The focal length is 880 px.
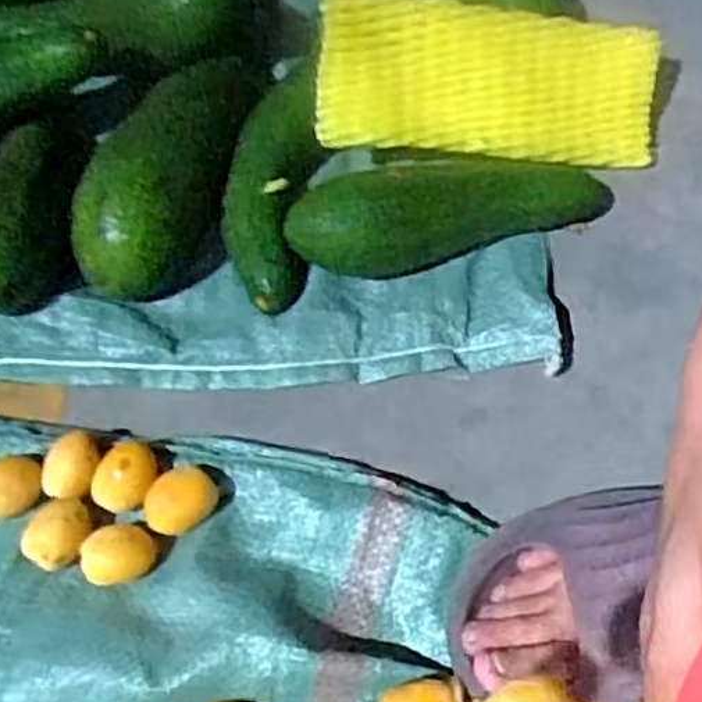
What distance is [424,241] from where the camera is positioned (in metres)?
0.532

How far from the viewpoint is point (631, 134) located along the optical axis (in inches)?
23.43

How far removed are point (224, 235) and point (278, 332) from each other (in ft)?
0.224

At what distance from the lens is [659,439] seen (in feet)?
1.695

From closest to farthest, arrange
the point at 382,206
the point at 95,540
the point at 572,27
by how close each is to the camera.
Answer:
1. the point at 95,540
2. the point at 382,206
3. the point at 572,27

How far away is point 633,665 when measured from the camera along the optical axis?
403mm

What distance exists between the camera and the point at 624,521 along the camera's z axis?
444 millimetres

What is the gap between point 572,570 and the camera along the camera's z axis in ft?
1.412

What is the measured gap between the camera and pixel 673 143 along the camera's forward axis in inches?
24.08

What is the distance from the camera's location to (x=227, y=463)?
498 mm

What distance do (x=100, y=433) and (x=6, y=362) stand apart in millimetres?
70

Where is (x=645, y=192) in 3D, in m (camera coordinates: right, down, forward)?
(0.198, -0.106, 0.593)

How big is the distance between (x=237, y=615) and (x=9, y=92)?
0.337 m

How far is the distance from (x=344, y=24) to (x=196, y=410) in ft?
0.806

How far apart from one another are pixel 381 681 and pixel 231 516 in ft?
0.400

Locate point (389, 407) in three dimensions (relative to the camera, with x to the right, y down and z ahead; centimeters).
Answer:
(2.3, 3.4, 52.6)

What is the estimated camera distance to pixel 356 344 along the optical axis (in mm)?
539

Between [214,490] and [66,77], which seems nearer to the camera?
[214,490]

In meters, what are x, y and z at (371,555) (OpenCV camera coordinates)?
(0.011, 0.111, 0.479)

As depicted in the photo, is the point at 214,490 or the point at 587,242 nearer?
the point at 214,490

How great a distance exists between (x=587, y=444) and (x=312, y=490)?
0.539ft

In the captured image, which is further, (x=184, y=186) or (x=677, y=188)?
(x=677, y=188)

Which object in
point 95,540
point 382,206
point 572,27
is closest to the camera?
point 95,540
